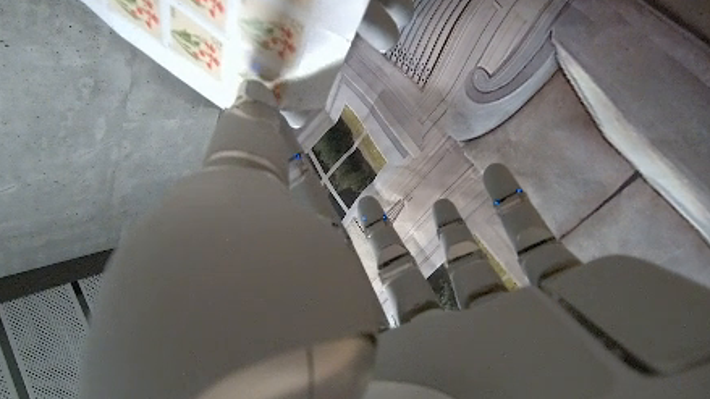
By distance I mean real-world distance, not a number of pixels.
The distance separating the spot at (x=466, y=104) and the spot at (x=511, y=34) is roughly 0.103 meters.
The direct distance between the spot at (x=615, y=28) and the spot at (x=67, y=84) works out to 0.979 meters.
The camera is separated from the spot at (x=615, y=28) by 0.406 meters.
